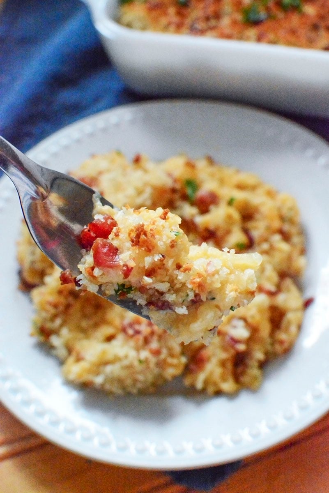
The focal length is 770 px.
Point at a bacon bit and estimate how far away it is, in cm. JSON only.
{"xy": [96, 231], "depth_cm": 22.2}
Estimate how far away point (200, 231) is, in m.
0.286
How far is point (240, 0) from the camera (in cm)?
33.0
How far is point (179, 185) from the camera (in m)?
0.294
